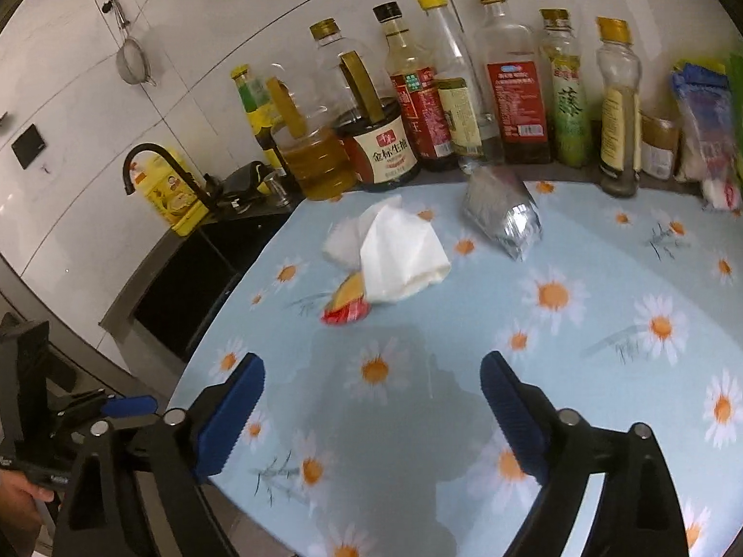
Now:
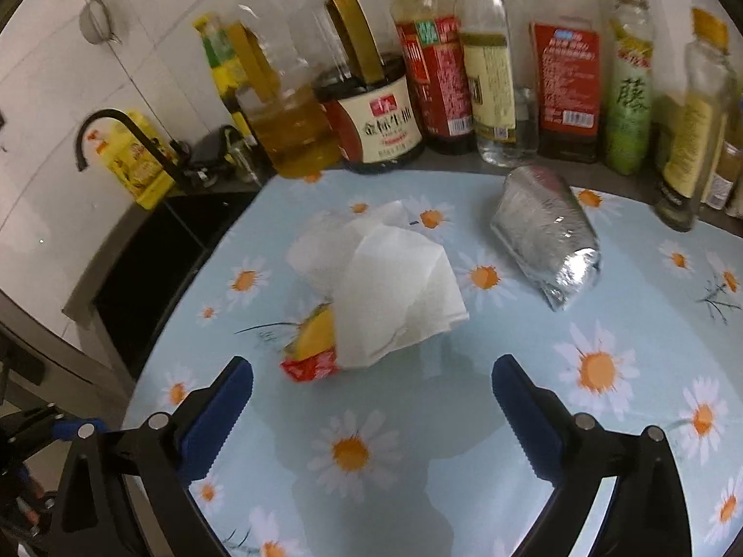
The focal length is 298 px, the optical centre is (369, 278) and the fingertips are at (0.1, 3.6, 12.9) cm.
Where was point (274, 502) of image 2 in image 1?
[314, 423]
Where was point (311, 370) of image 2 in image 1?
[344, 316]
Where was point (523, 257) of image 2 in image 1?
[485, 226]
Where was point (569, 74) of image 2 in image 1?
[517, 97]
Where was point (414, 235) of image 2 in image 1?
[410, 216]
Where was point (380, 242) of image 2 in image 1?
[388, 219]
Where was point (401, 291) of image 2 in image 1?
[404, 250]
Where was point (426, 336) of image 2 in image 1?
[423, 282]
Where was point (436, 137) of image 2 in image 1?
[428, 160]
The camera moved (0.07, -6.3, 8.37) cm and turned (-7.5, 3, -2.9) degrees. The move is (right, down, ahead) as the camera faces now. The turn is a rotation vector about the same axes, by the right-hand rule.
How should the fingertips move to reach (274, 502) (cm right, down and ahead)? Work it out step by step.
Same point in image 1: (314, 423)
Lens distortion: too large to triangulate
Depth ~ 14.8 cm
Right of the camera ~ -6.3 cm
Down from the camera ~ 14.8 cm
From the fingertips = (right, down, depth) - fingertips = (-6.3, 14.8, 14.8) - (0.1, 3.6, 12.9) = (-6.4, 11.2, 1.9) cm
Between the fingers? no
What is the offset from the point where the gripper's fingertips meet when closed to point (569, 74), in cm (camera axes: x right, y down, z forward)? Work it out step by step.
Same point in image 1: (517, 97)
Lens distortion: too large to triangulate
Depth ~ 16.2 cm
Right of the camera ~ 16.8 cm
Down from the camera ~ -17.2 cm
From the fingertips = (right, down, depth) - fingertips = (16.8, -17.2, 16.2) - (0.1, 3.6, 12.9) = (16.7, -20.8, 3.3) cm
Between the fingers? no
